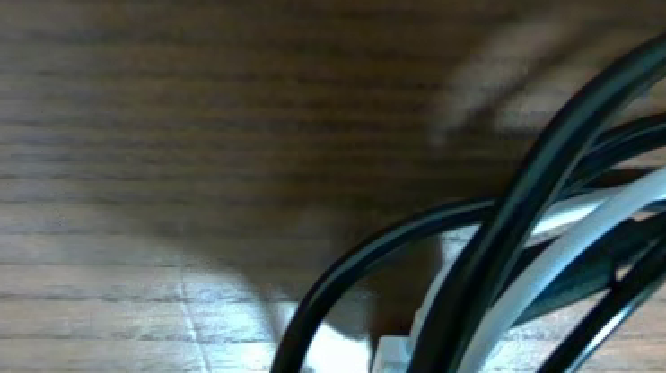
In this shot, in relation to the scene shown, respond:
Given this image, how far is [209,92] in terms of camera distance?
86mm

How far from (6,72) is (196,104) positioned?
25mm

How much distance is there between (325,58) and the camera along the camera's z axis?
3.32 inches

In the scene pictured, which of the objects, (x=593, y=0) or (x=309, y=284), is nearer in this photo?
(x=593, y=0)

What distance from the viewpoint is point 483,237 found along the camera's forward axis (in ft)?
0.24

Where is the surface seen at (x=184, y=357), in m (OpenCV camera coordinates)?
(-0.026, 0.030, 0.107)

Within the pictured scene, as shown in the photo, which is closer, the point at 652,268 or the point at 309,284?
the point at 652,268

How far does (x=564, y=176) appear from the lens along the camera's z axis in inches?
2.81

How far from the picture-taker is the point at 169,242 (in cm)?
9.7

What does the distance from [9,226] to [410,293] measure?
6.3 cm

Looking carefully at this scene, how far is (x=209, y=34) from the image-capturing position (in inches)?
3.27

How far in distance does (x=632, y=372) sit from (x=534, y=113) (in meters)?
0.06

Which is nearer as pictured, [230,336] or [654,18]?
[654,18]

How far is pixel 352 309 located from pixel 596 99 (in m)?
0.05

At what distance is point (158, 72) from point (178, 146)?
1.1 centimetres

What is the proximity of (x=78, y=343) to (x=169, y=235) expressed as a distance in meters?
0.03

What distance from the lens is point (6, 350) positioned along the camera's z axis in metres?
0.10

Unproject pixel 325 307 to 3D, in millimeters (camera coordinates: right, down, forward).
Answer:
(-1, 20, 98)

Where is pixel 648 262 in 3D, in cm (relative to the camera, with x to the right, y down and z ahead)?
(4.5, 1.1, 7.7)

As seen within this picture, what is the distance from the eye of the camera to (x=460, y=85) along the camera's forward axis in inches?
3.37

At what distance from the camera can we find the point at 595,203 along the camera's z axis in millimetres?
81
